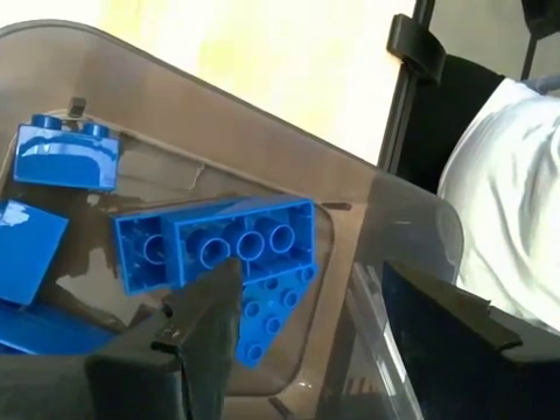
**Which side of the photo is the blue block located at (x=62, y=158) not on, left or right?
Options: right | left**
right

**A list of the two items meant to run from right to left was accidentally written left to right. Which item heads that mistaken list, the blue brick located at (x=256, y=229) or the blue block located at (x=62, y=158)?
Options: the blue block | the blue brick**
the blue block

